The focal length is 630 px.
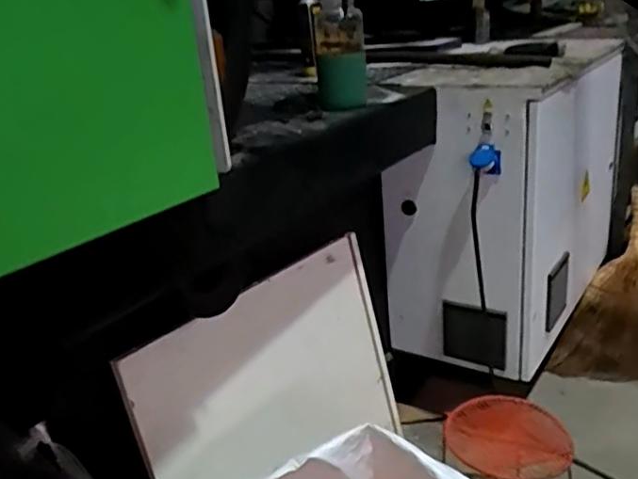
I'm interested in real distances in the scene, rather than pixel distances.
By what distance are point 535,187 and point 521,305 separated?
0.834 feet

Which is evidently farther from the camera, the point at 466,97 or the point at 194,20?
the point at 466,97

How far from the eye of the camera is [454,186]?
4.247 feet

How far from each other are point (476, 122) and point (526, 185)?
0.517ft

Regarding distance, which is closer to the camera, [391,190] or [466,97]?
[466,97]

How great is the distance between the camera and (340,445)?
763 millimetres

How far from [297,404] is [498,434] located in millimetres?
437

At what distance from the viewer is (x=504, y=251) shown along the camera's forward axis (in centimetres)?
127.9

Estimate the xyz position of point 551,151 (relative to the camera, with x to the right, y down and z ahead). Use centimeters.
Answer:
(46.6, -17.7, 126.1)

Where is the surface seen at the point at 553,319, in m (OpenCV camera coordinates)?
(0.530, 0.181, 1.423)

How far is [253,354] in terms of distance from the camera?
1018 mm

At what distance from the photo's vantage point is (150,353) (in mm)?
895

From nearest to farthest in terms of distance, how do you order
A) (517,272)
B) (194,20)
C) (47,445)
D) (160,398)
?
(194,20) < (47,445) < (160,398) < (517,272)

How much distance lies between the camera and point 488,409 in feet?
4.027

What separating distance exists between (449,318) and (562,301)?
26.8cm

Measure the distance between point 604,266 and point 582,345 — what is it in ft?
0.772

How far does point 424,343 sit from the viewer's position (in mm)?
1482

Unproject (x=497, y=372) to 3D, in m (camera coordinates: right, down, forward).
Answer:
(0.393, 0.293, 1.393)

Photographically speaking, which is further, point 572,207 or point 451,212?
point 572,207

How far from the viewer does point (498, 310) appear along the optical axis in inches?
52.10

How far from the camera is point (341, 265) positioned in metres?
1.227

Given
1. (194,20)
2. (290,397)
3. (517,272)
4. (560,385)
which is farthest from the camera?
(560,385)

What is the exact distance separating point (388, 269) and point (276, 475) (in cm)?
80.0
